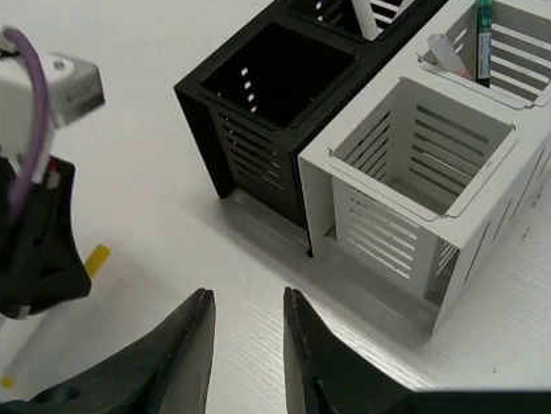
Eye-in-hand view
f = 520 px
the depth at the black box seen at (277,71), in m? Tell me briefly.
About 0.409 m from the camera.
Tell me how far it is between the black box seen at (277,71) and the white box seen at (422,144). (in m) Tell me briefly.
Just about 0.127 m.
Distance of pixel (264,354) relative to pixel (165,108), in m? Tell me briefly.
About 0.285 m apart.
Which is closer to where the photo was taken from, pixel (186,384) or the white box seen at (422,144)? Answer in a sentence.
It's pixel (186,384).
How far does the camera sit from pixel (291,201), in m? Tell me briefly.
Maybe 0.391 m.
Which one is closer to the lens, pixel (264,354) or pixel (165,108), in this image? Answer in a sentence.
Pixel (264,354) is in front.
